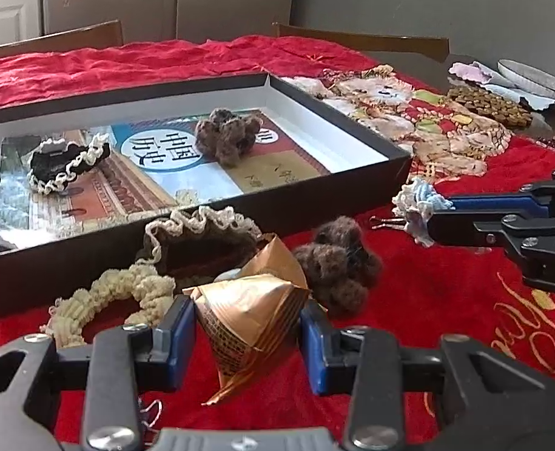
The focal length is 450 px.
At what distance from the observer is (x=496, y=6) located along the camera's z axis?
3.140 ft

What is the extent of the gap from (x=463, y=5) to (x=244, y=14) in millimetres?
812

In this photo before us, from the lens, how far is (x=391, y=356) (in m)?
0.09

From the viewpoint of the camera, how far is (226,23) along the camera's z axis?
151.1 centimetres

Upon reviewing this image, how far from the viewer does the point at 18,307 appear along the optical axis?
0.706 ft

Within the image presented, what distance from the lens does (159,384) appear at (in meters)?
0.10

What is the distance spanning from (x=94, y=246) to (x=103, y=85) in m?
0.35

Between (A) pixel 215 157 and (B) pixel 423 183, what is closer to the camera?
(B) pixel 423 183

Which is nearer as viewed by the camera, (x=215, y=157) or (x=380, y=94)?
(x=215, y=157)

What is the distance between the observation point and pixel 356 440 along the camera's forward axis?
0.06 metres

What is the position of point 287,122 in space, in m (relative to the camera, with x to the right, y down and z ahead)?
(0.010, -0.103, 0.447)

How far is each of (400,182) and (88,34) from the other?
0.68 m

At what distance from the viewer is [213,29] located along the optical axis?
150.2 centimetres

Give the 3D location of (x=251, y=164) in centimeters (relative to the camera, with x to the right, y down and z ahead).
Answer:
(-2.2, -5.1, 37.3)

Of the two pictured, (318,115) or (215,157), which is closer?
(215,157)

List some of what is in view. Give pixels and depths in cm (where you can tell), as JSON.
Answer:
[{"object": "red quilt", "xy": [494, 330], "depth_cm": 24.7}, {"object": "plate", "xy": [542, 81]}, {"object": "brown fuzzy scrunchie", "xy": [227, 136], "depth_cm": 35.3}, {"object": "black-and-cream scrunchie", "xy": [66, 166], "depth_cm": 30.7}, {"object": "dark frilled scrunchie", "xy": [202, 233], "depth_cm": 24.3}, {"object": "cream scrunchie", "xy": [111, 296], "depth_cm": 21.7}]

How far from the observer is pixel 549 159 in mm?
479

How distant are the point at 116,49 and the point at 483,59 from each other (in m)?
0.91
